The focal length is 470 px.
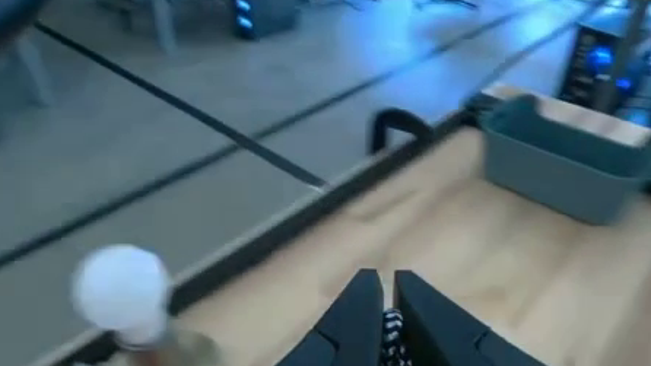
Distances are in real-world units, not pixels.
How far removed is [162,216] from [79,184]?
0.515m

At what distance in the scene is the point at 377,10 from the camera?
4.504m

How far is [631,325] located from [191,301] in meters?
0.442

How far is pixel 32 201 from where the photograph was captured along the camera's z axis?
7.067 feet

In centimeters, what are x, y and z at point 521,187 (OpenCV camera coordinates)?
(26.0, 0.6, 61.5)

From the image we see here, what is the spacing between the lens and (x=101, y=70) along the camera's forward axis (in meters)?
3.412

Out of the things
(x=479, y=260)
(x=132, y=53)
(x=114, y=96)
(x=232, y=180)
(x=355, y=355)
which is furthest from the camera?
(x=132, y=53)

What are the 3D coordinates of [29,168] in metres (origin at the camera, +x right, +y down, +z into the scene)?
(-1.451, -0.068, 2.379)

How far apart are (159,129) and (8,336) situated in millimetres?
1399

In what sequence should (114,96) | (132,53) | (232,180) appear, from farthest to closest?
1. (132,53)
2. (114,96)
3. (232,180)

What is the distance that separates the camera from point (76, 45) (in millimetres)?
3868

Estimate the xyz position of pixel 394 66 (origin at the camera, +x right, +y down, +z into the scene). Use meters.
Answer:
(0.497, -0.824, 3.401)

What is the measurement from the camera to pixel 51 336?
1553mm

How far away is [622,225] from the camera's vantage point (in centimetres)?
57.1

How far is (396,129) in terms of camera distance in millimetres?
739

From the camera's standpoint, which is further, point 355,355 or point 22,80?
point 22,80

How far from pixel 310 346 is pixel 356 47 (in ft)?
12.547

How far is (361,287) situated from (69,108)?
128.25 inches

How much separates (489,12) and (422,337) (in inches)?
190.40

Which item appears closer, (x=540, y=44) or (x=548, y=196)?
(x=548, y=196)

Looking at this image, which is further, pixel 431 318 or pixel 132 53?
pixel 132 53

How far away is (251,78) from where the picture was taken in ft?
10.769

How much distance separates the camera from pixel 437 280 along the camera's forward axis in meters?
0.504
